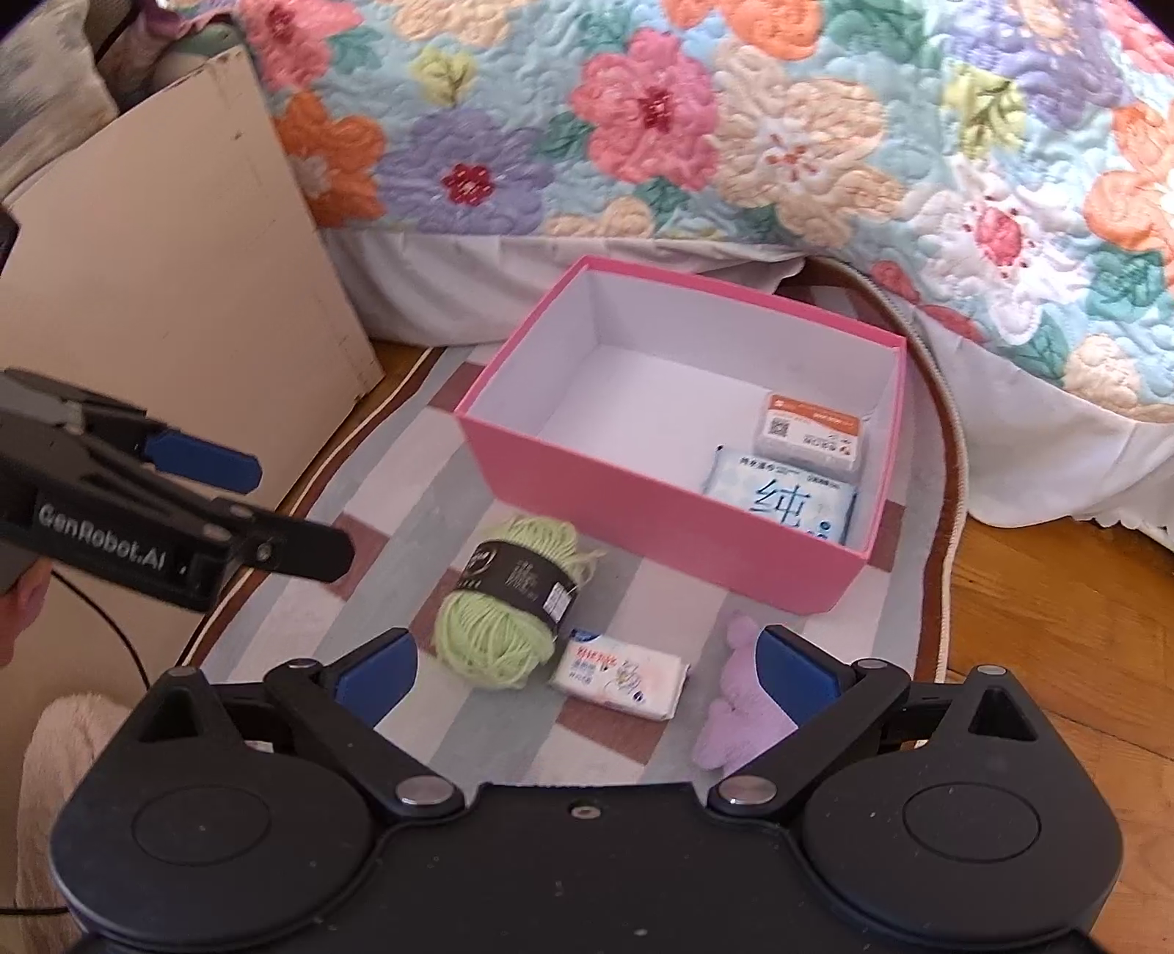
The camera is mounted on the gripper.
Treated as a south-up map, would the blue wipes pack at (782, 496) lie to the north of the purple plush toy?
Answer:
no
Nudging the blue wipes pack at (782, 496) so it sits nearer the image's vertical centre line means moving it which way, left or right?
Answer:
left
